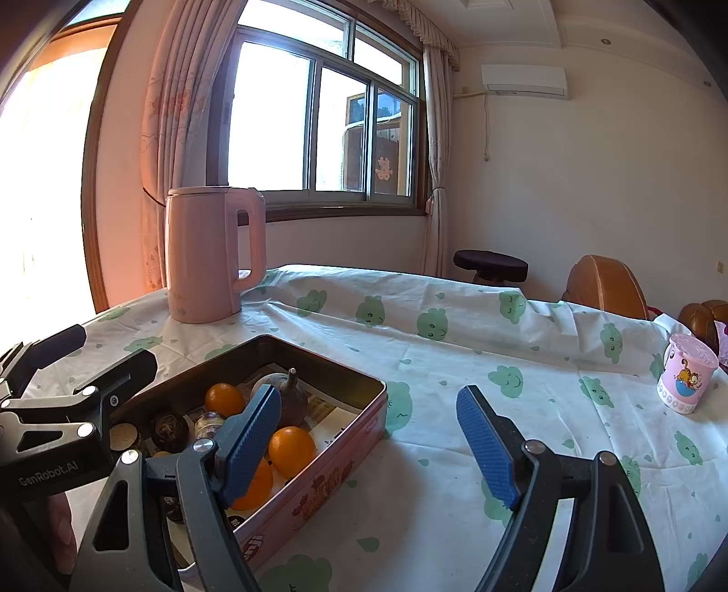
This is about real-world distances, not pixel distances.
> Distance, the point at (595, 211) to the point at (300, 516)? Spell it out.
Two hundred fifty-seven centimetres.
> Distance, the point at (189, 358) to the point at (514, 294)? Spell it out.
Forty-six centimetres.
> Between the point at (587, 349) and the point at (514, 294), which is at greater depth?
The point at (514, 294).
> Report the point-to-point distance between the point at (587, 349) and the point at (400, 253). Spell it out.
One hundred eighty-nine centimetres.
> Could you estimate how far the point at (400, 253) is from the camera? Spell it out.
Two hundred twelve centimetres.
